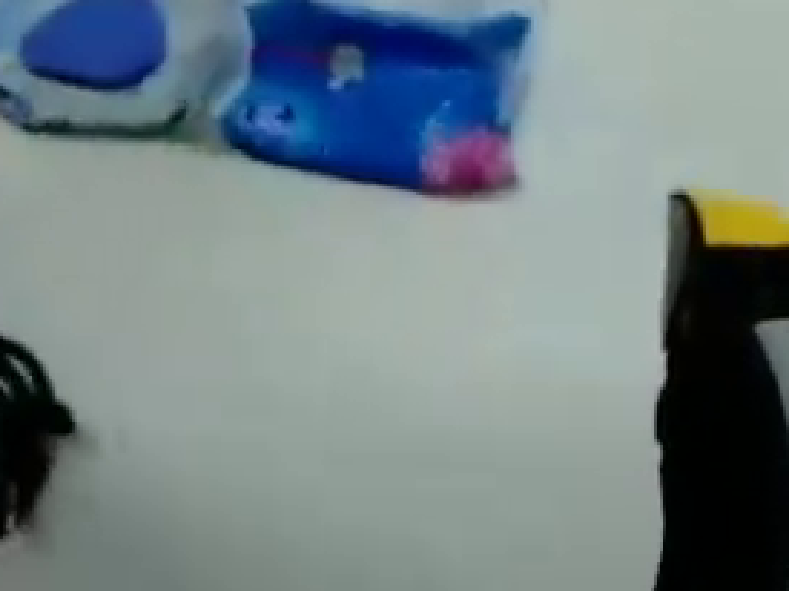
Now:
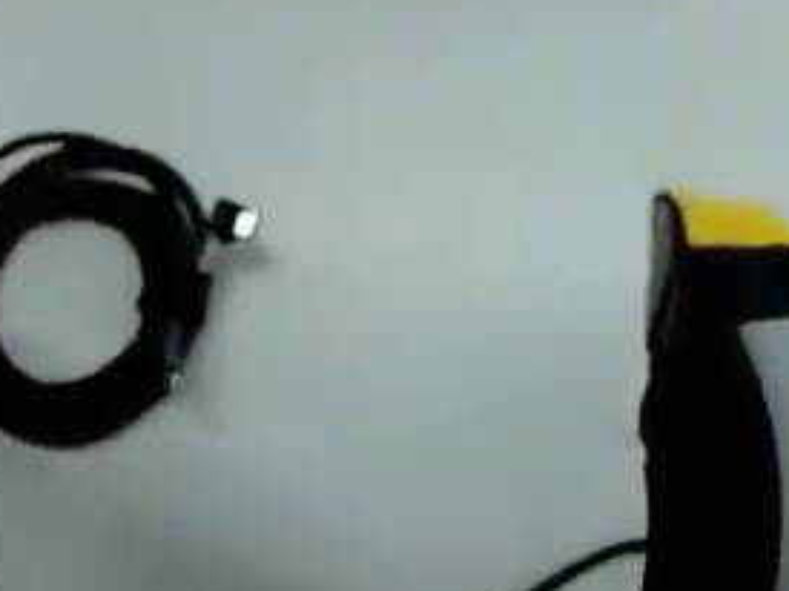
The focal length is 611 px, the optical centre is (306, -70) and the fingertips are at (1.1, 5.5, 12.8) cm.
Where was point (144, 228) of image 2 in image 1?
[5, 403]
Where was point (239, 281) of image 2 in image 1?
[75, 459]
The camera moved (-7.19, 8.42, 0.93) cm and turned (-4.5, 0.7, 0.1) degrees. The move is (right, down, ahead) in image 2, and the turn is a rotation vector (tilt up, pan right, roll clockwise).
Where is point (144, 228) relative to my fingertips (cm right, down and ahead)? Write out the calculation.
Same point in image 1: (5, 403)
Lens distortion: too large to triangulate
Depth by eye ≈ 17.4 cm
Right of the camera ≈ -5.2 cm
Down from the camera ≈ 9.5 cm
Offset = (right, down, depth) - fingertips = (-5.2, 9.5, 17.4) - (1.1, 5.5, 12.8) = (-6.3, 4.0, 4.6) cm
If I closed now, would that point be between the fingertips? no
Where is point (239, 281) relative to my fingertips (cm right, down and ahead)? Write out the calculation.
Same point in image 1: (75, 459)
Lens distortion: too large to triangulate
Depth by eye ≈ 15.9 cm
Right of the camera ≈ -2.0 cm
Down from the camera ≈ 10.4 cm
Offset = (right, down, depth) - fingertips = (-2.0, 10.4, 15.9) - (1.1, 5.5, 12.8) = (-3.1, 4.9, 3.1) cm
If I closed now, would that point be between the fingertips? no
